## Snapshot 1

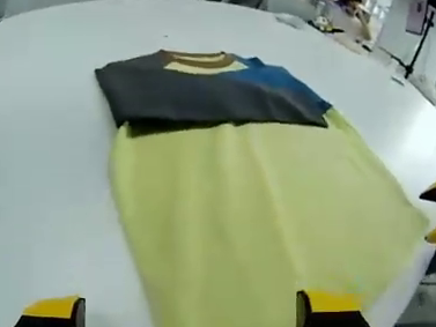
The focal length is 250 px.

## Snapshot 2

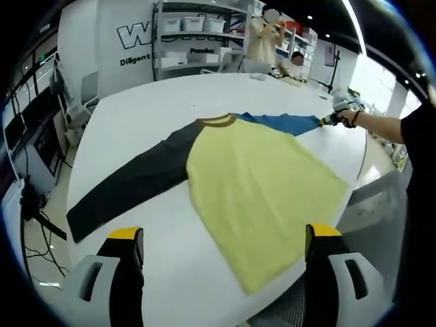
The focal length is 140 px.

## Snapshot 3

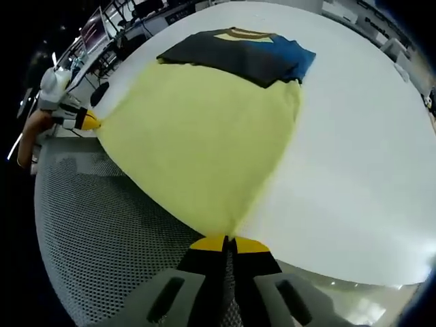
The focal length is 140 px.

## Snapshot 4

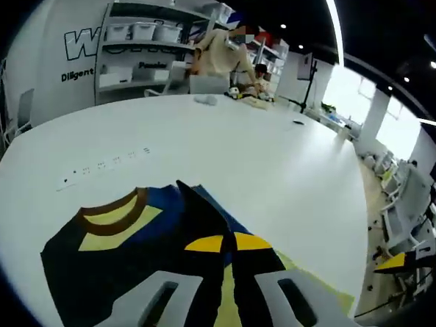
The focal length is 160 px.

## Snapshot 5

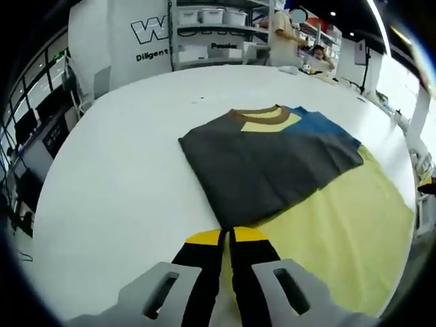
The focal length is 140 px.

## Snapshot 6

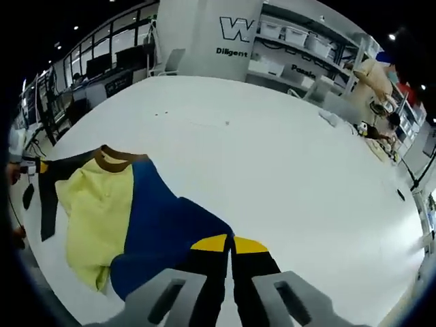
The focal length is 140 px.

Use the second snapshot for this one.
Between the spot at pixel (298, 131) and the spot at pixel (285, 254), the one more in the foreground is the spot at pixel (285, 254).
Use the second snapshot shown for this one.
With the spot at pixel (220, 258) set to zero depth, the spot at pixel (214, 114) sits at 29.5 centimeters.
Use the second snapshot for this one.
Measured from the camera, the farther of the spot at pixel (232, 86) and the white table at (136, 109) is the spot at pixel (232, 86).
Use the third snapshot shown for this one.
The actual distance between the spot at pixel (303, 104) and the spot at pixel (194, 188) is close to 18.2 centimeters.
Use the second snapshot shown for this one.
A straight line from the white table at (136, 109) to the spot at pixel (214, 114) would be 33.6 centimeters long.
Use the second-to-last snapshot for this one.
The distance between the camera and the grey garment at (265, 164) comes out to 17.2 centimeters.
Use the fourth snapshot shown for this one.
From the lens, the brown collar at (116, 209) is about 21.0 centimeters away.
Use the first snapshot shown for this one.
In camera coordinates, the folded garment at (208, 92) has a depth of 30.5 centimeters.
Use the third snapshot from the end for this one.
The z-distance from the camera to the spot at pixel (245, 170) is 37.9 centimeters.
